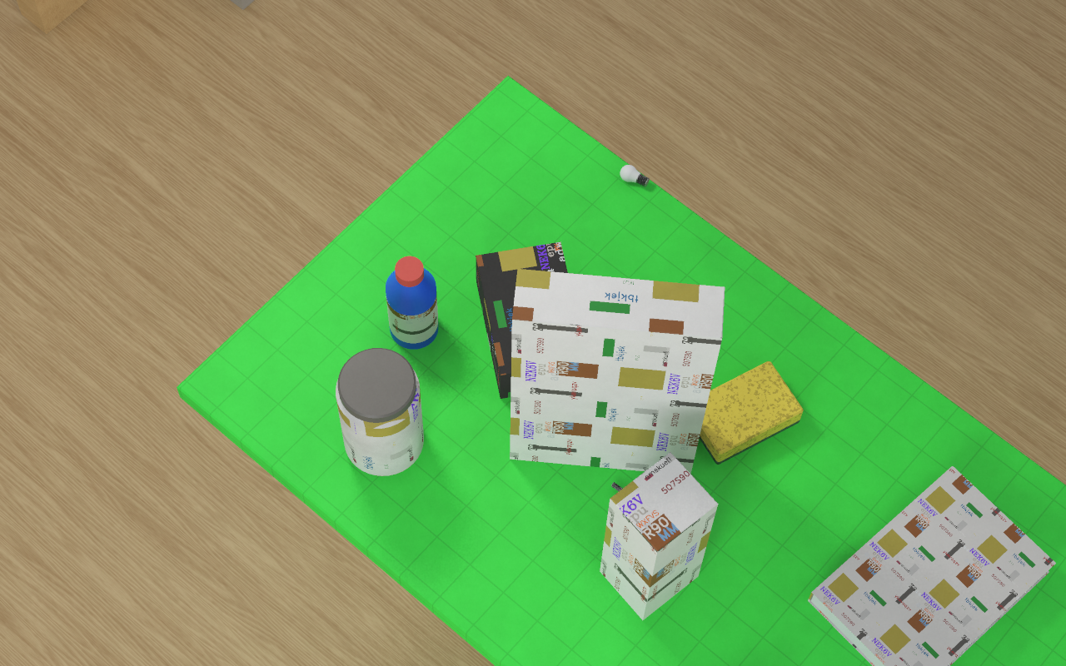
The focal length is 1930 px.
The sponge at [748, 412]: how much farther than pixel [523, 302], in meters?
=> 0.28
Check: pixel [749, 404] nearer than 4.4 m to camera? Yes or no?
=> yes
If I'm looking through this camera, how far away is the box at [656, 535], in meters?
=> 1.81
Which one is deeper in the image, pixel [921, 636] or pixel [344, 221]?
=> pixel [344, 221]
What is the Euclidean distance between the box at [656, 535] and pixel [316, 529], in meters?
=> 1.11
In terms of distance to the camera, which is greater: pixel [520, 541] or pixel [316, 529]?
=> pixel [316, 529]
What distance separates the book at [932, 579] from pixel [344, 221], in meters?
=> 1.37
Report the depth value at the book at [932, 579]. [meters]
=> 1.99
